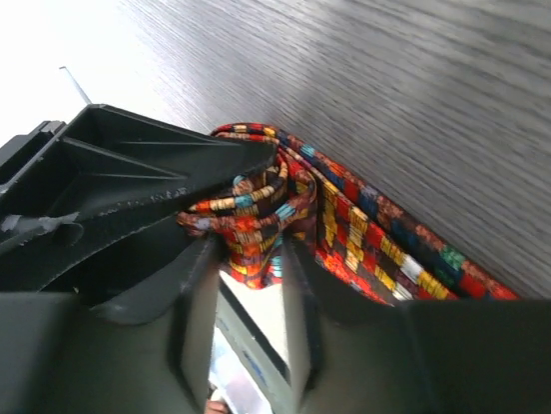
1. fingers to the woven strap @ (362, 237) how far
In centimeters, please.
4.3cm.
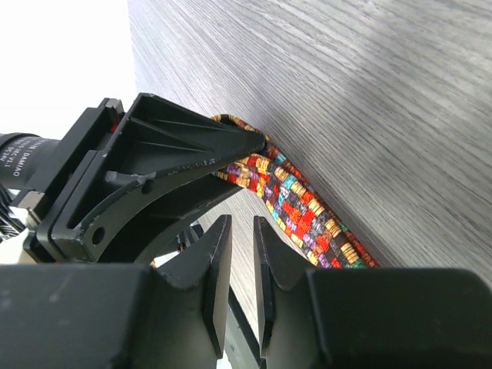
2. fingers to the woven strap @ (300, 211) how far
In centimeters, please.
3.3cm.
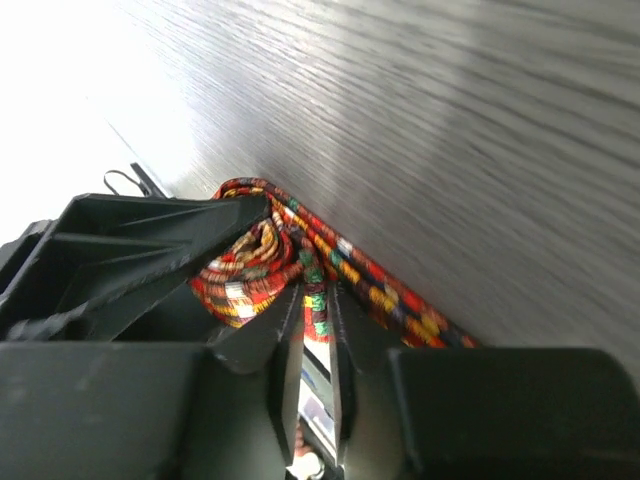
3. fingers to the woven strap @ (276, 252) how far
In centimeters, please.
2.0cm.
